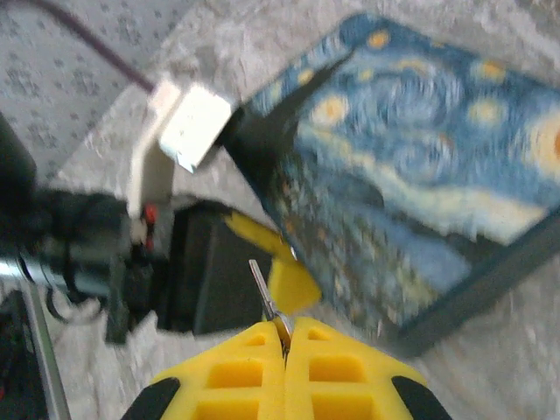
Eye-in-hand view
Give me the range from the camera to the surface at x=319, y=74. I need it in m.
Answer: 0.210m
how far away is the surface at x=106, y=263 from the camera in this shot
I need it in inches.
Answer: 6.7in
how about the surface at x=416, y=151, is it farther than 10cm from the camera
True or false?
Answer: true
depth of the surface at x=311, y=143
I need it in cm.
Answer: 18.6cm
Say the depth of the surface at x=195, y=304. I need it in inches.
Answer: 6.7in
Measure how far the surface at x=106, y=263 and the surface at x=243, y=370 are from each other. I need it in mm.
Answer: 128mm
